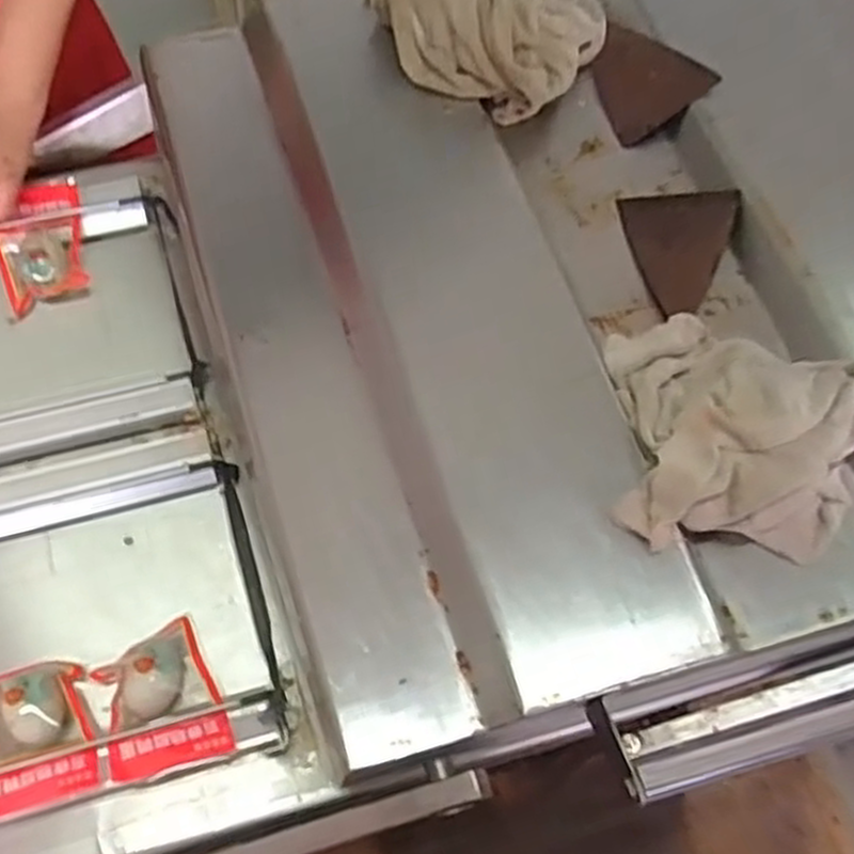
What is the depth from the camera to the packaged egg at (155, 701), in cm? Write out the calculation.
Edge pixels: (180, 616), (222, 761)
Real size parallel to the image plane ≈ 12.0 cm
Size in pixels = √((222 - 180)² + (761 - 616)²) = 151 px
Focal length ≈ 860 px
Distance from the camera = focal length · real size / size in pixels = 860 · 12.0 / 151 = 68.3 cm
